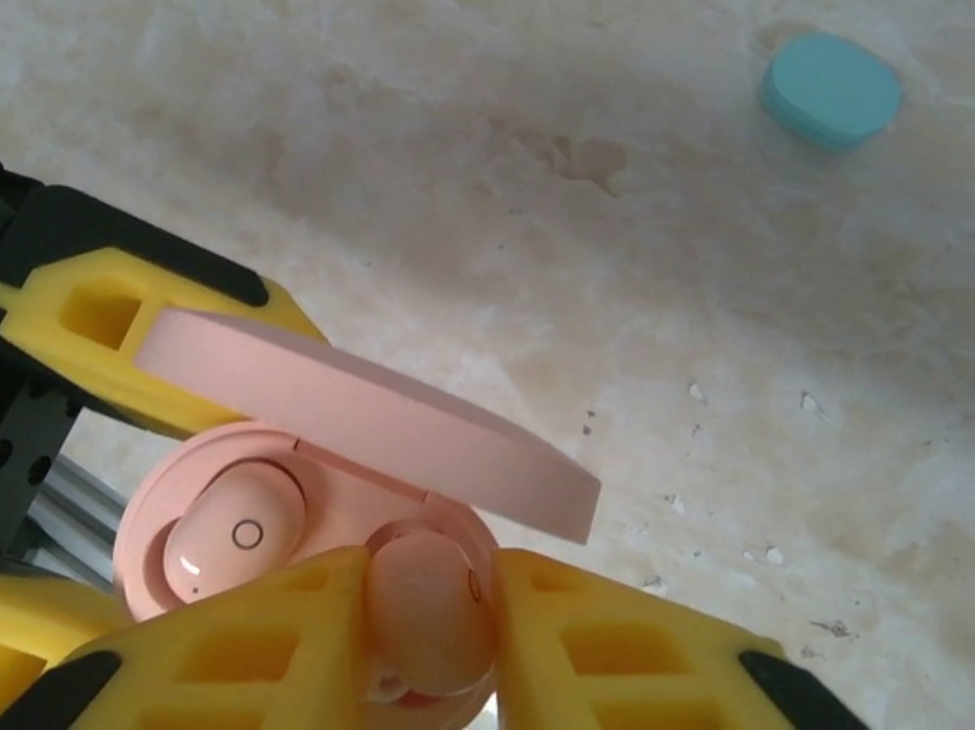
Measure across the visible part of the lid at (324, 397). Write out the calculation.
Actual span: about 5.4 cm
Opposite edges: (151, 328), (596, 506)
Span in pixels = sqrt((596 - 151)^2 + (506 - 328)^2) = 479 px
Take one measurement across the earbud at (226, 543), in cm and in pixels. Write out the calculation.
Actual span: about 2.2 cm
Opposite edges: (176, 594), (292, 478)
Span in pixels = sqrt((292 - 176)^2 + (594 - 478)^2) = 164 px
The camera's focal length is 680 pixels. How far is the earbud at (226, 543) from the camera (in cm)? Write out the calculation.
Depth = focal length * actual span / span in pixels = 680 * 2.2 / 164 = 9.1 cm
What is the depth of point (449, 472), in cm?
6.6
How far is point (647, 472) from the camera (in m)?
0.324
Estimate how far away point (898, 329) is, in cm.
31.4
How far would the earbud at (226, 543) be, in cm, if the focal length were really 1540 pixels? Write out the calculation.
Depth = focal length * actual span / span in pixels = 1540 * 2.2 / 164 = 20.7 cm
